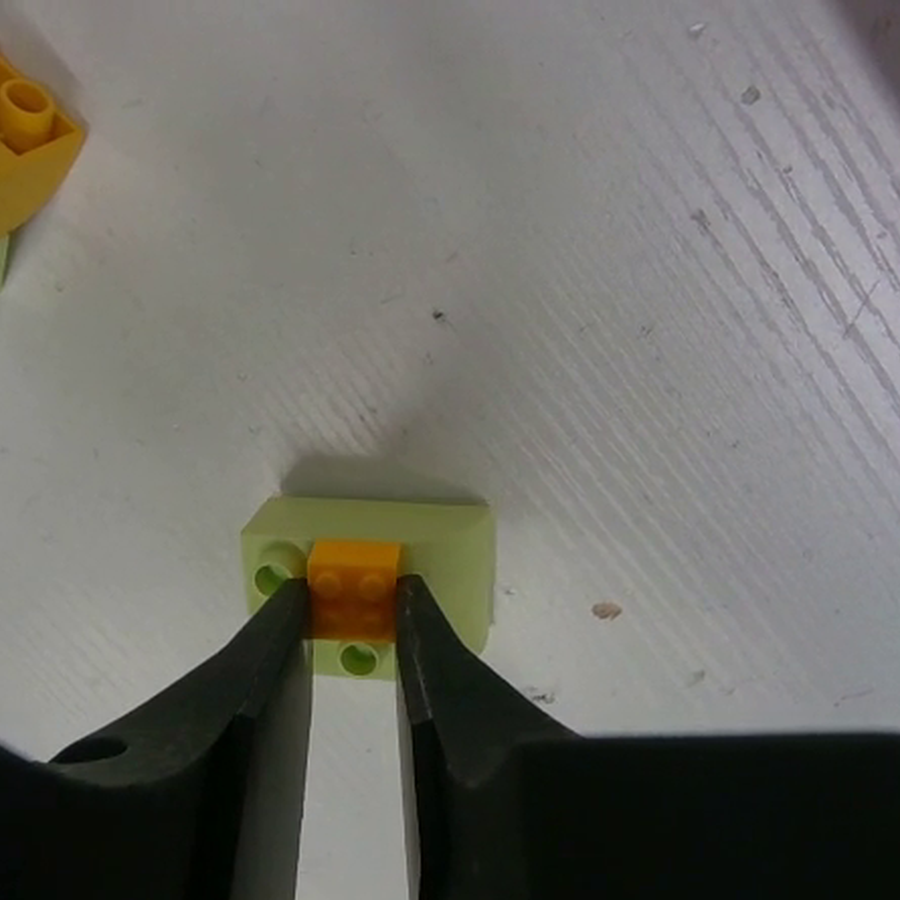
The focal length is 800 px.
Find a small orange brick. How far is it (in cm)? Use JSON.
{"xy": [352, 569], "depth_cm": 14.4}
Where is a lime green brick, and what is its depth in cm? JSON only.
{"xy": [450, 559], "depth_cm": 15.3}
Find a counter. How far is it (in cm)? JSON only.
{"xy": [644, 306], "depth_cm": 14.4}
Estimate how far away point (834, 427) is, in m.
0.14
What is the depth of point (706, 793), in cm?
3.3
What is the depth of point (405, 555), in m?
0.15
